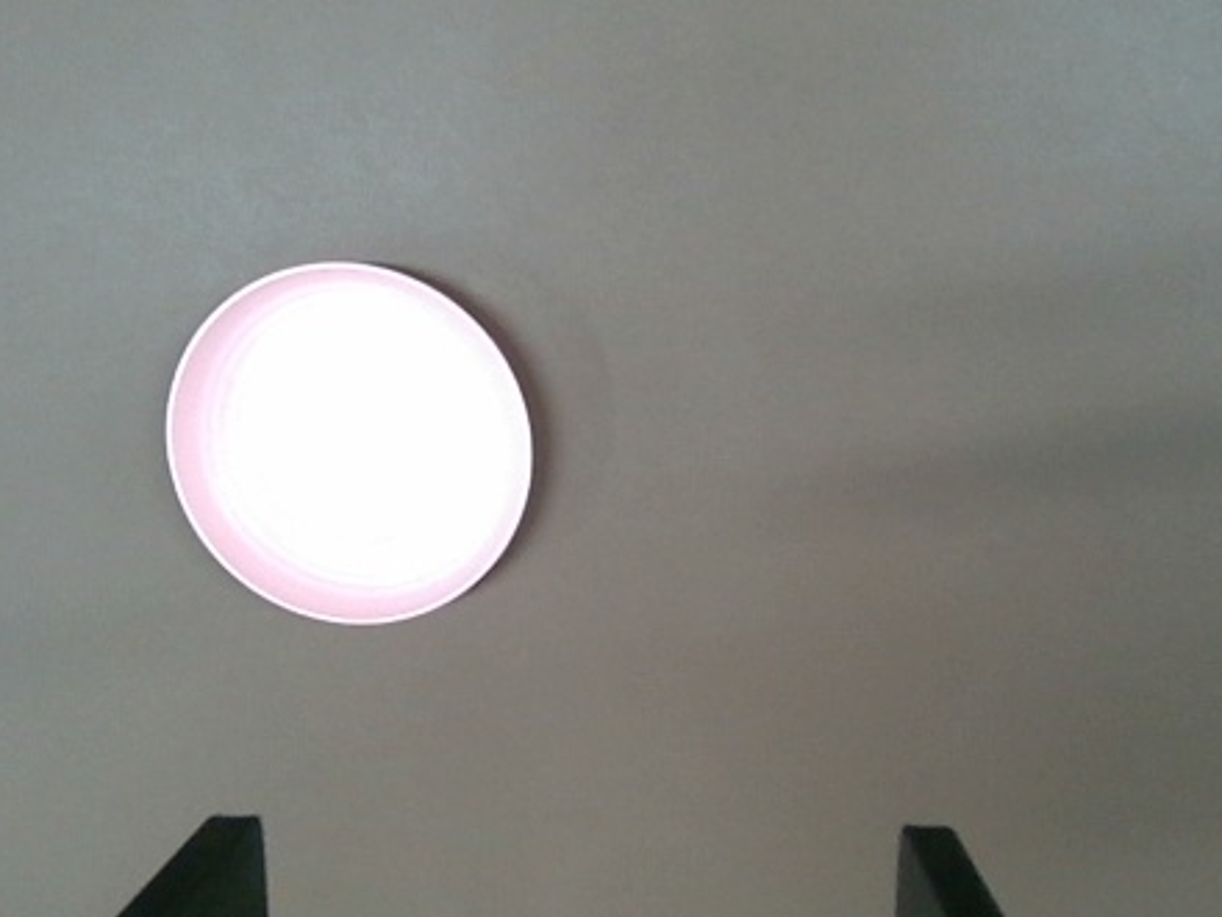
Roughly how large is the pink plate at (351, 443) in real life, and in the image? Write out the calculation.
True size ≈ 19.6 cm
Edges: (168, 443), (531, 443)
Size in pixels = 531 − 168 = 363 px
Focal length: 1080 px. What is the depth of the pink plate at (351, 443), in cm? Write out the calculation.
Distance = focal length × true size ÷ size in pixels = 1080 × 19.6 ÷ 363 = 58.3 cm
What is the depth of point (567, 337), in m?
0.583
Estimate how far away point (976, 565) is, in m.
0.610
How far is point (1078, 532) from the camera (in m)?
0.604
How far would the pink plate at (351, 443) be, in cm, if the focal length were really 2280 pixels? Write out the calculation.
Distance = focal length × true size ÷ size in pixels = 2280 × 19.6 ÷ 363 = 123.1 cm
